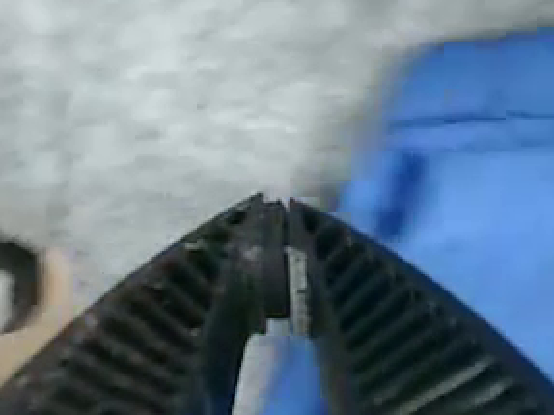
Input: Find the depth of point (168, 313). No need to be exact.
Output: 11 cm
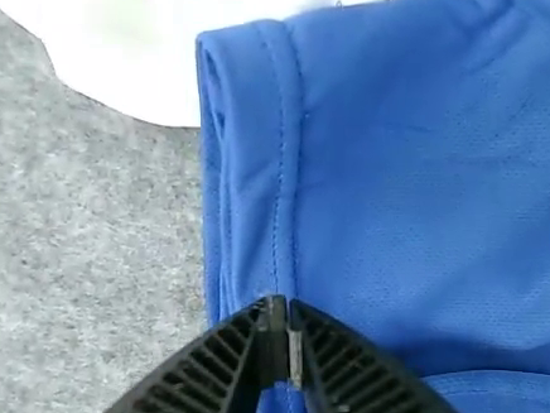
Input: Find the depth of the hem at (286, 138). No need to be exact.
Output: 14 cm
